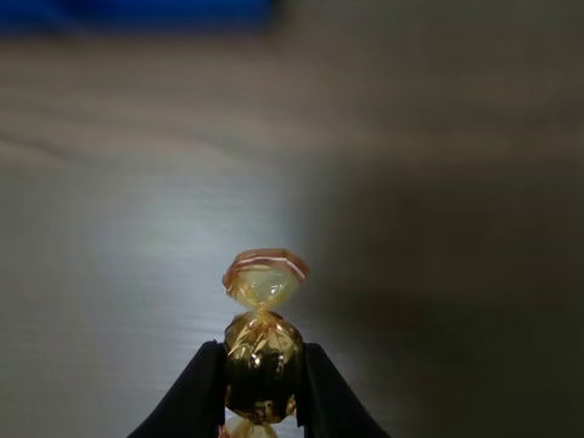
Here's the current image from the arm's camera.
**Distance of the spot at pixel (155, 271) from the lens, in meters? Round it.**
Somewhere near 0.19 meters.

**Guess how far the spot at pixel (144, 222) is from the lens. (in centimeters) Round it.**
The depth is 19 centimeters.

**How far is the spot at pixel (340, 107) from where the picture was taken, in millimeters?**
I'd estimate 190 millimeters.

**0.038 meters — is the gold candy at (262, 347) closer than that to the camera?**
nope

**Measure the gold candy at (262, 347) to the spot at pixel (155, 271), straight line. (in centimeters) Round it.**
Approximately 12 centimeters.

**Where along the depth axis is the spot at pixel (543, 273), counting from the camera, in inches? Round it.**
Roughly 7 inches.

